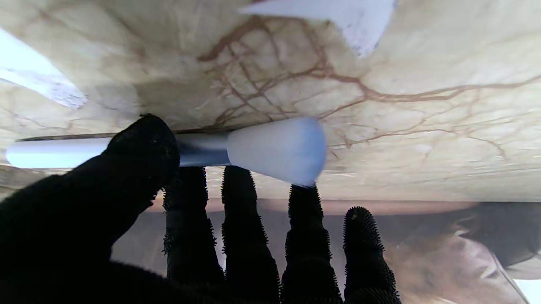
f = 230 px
**Which is farther away in this picture, the brush near <276, 149> or the spot at pixel <459, 58>? Tell me briefly.**
The brush near <276, 149>.

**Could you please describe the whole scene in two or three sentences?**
A black, textured gripper shaped like a hand is close to a slim brush with a pale handle and soft, whitish-blue bristles. The brush is against a glossy cream surface with brown, marble-like veins, and bright patches of light reflect off it. Beyond the surface's edge is a blurry area with greyish and brownish tones.

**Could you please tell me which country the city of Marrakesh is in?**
Marrakesh is in Morocco.

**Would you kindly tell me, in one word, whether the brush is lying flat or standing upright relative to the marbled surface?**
Flat

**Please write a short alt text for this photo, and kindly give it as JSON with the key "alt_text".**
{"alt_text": "Black gripper fingers beside a pale soft-bristled brush on a cream marble-patterned surface"}

**In terms of distance to the camera, which is greater: the spot at pixel <220, 46> or the spot at pixel <230, 144>? Answer in a sentence.**
The spot at pixel <230, 144>, it's more distant.

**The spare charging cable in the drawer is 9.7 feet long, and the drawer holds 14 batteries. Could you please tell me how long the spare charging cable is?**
The spare charging cable is 9.7 feet long.

